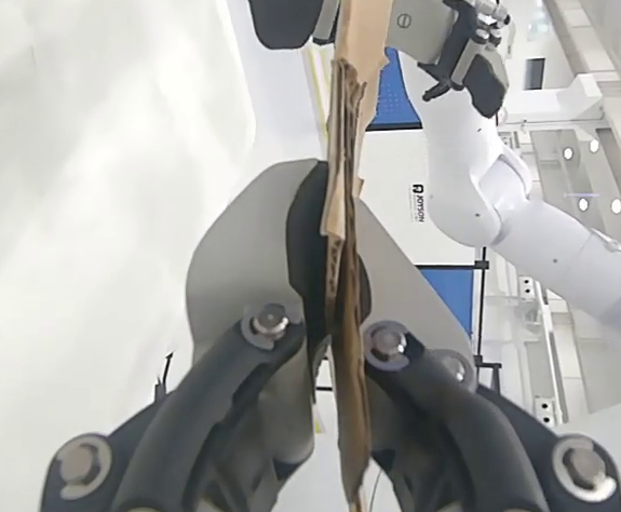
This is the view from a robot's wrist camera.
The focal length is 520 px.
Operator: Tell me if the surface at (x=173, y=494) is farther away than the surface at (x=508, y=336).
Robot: No.
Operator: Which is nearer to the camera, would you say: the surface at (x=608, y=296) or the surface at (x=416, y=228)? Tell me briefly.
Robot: The surface at (x=608, y=296), by the look of it.
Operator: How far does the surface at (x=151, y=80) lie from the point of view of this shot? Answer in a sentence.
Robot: It's about 18.7 in away.
